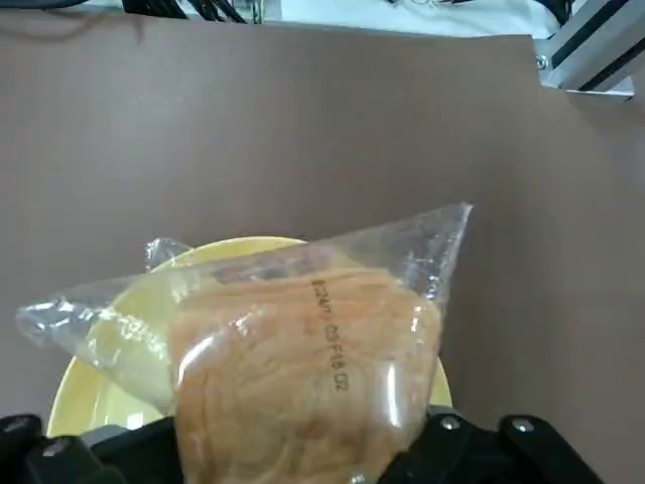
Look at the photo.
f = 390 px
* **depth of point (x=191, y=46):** 0.242 m
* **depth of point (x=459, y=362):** 0.218 m
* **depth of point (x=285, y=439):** 0.118 m
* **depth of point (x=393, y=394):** 0.128 m
